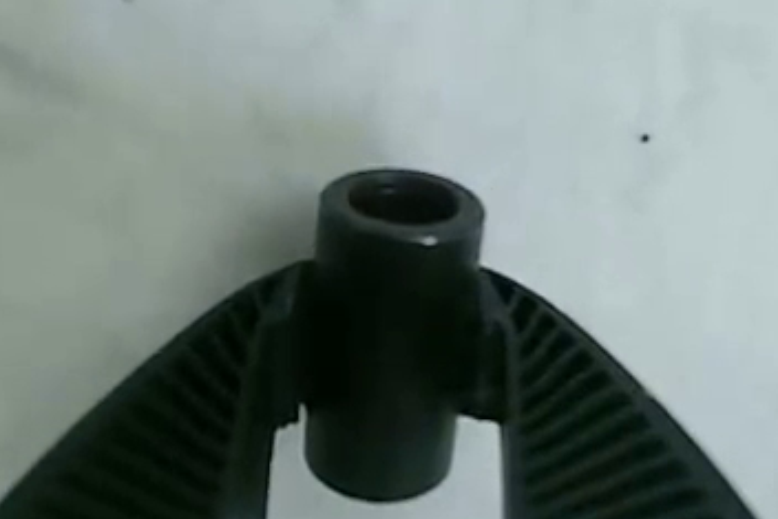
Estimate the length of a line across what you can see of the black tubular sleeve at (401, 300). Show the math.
Real size: about 4.3 cm
Edge pixels: (401, 171), (401, 500)
Size in pixels = 500 - 171 = 329 px
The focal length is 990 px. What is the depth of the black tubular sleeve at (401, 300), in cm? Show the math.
Distance = focal length * real size / size in pixels = 990 * 4.3 / 329 = 12.9 cm
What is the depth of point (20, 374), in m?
0.145
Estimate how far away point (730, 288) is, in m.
0.161
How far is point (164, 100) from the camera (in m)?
0.139
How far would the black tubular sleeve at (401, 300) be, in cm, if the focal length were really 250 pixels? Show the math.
Distance = focal length * real size / size in pixels = 250 * 4.3 / 329 = 3.3 cm
